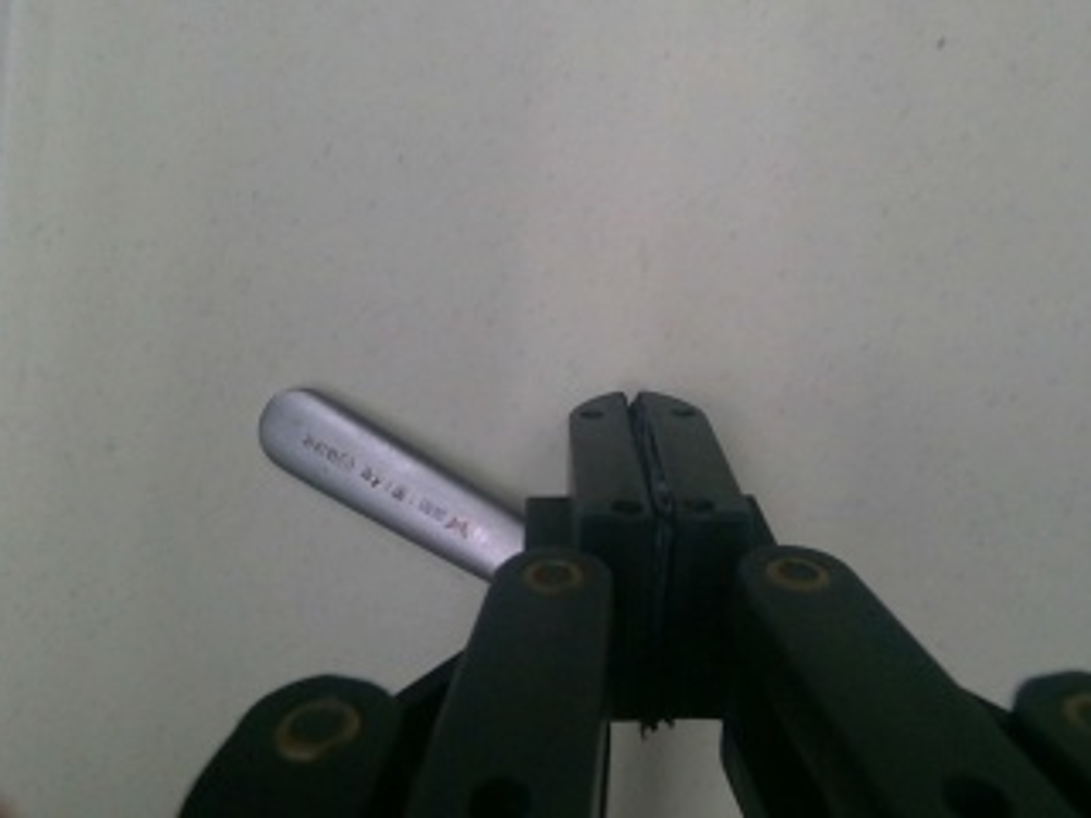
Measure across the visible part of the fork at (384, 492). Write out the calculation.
Actual size ≈ 1.2 cm
Opposite edges: (370, 515), (410, 452)
Apparent size = √((410 − 370)² + (515 − 452)²) = 75 px
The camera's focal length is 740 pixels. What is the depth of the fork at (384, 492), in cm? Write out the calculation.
Depth = focal length × actual size / apparent size = 740 × 1.2 / 75 = 11.8 cm
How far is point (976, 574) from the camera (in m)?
0.10
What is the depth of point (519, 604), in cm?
6.9
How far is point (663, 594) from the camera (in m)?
0.08
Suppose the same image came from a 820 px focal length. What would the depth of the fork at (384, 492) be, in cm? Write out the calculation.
Depth = focal length × actual size / apparent size = 820 × 1.2 / 75 = 13.1 cm
